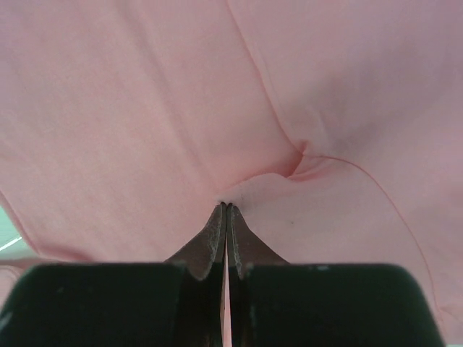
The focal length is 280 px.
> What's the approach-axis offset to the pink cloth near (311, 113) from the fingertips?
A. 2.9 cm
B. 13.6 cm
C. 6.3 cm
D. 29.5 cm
C. 6.3 cm
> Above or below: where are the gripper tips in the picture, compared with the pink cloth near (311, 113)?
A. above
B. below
B. below
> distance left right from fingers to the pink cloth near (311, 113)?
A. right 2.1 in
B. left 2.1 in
A. right 2.1 in
